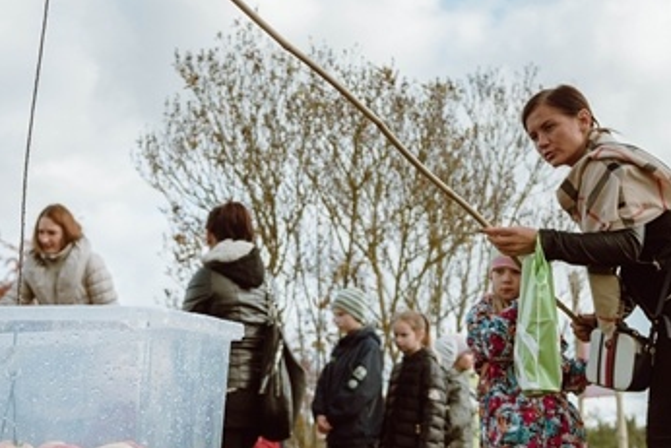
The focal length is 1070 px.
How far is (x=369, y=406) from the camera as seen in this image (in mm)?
7218

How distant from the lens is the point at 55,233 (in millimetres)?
4920

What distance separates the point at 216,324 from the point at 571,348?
2841 mm

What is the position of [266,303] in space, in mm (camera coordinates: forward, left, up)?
(5439, 354, -406)

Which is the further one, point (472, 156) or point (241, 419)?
point (472, 156)

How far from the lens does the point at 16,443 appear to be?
1.81 metres

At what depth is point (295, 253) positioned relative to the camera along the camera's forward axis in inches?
357

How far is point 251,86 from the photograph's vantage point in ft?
31.3

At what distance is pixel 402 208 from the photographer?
31.1 feet

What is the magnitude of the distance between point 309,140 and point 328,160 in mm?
240

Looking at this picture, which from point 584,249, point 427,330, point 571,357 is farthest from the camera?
point 427,330

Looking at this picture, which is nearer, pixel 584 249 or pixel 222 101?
pixel 584 249

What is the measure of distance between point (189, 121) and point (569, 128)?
21.3 feet

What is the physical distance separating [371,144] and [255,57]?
1.35 metres

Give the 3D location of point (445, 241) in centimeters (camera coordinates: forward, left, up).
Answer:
(970, -98, -16)

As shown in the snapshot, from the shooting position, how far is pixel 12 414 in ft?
5.98

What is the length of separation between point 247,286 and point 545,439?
187 centimetres

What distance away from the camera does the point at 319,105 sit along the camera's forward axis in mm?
9394

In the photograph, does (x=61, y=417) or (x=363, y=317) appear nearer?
(x=61, y=417)

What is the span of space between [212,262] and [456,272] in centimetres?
496

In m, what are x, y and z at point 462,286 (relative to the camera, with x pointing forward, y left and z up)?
(9.97, -1.17, -0.58)

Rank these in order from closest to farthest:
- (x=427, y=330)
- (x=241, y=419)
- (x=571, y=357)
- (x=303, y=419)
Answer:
(x=571, y=357) → (x=241, y=419) → (x=427, y=330) → (x=303, y=419)

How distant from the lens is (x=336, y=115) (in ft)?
30.8
